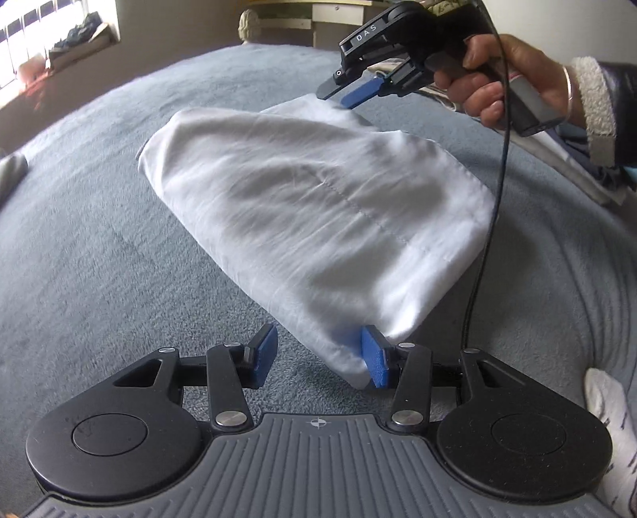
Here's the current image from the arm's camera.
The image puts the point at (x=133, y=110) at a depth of 434 millimetres.
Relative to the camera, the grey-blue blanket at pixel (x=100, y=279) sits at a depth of 192 millimetres.
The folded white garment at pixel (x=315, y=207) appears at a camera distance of 184 millimetres.
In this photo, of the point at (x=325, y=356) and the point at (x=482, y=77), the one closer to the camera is the point at (x=325, y=356).
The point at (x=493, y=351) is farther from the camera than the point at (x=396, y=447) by 116 millimetres.
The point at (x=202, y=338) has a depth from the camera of 169 millimetres.
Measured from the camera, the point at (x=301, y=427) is 61 millimetres away.
